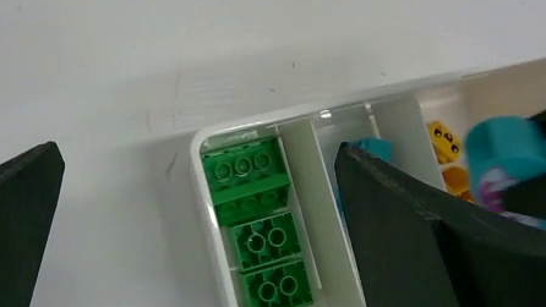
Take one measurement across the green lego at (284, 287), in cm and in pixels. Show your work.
Real span ~ 4.8 cm
Opposite edges: (245, 299), (307, 281)
Apparent span = sqrt((307 - 245)**2 + (299 - 281)**2) = 65 px
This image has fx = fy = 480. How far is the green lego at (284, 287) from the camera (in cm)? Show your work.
Depth = focal length * real span / apparent span = 480 * 4.8 / 65 = 35.4 cm
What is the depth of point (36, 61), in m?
0.36
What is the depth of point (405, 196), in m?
0.10
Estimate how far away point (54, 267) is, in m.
0.33
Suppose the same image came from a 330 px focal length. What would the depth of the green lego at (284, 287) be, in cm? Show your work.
Depth = focal length * real span / apparent span = 330 * 4.8 / 65 = 24.4 cm
